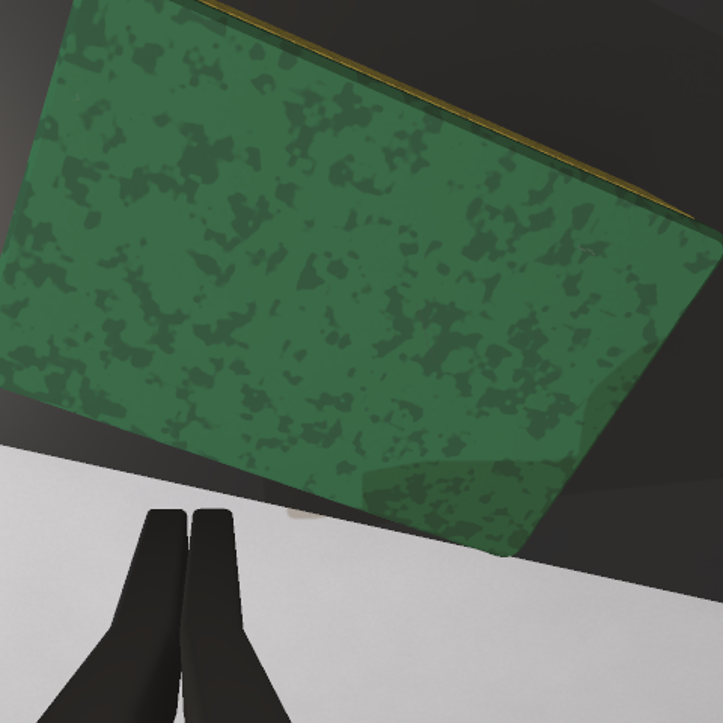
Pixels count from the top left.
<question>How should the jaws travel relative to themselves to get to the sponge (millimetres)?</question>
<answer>right by 20mm, then up by 55mm, then back by 15mm</answer>
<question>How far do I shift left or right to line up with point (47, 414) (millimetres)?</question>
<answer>left by 26mm</answer>
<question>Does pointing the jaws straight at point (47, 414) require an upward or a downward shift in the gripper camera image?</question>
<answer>up</answer>
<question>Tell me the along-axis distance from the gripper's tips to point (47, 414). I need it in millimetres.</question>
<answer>12mm</answer>
